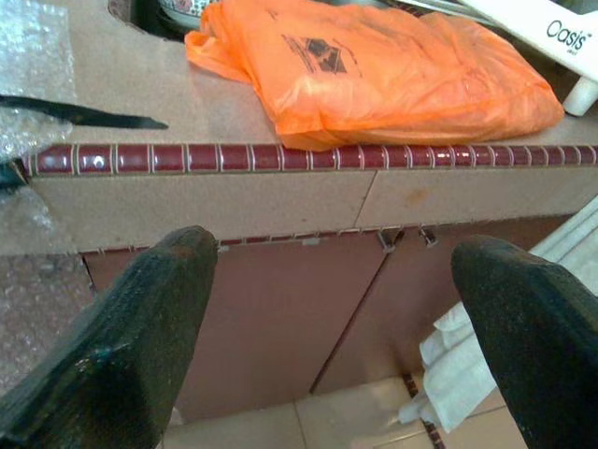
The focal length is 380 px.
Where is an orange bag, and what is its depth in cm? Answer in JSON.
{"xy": [374, 70], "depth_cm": 25.3}
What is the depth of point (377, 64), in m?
0.257
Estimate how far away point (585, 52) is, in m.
0.354
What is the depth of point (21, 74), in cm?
22.5
